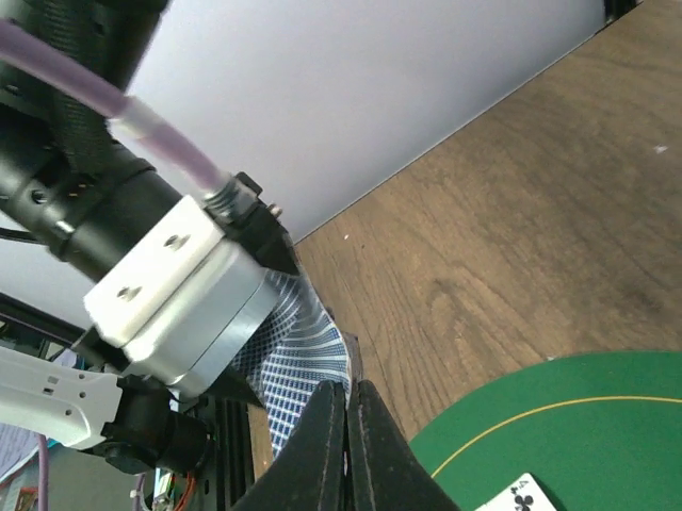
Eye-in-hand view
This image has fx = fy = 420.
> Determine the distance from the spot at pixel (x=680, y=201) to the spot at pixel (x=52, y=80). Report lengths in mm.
463mm
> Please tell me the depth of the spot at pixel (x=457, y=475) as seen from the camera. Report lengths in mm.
345mm
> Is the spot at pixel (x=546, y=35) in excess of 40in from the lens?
no
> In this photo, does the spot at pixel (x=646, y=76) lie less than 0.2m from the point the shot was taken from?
no
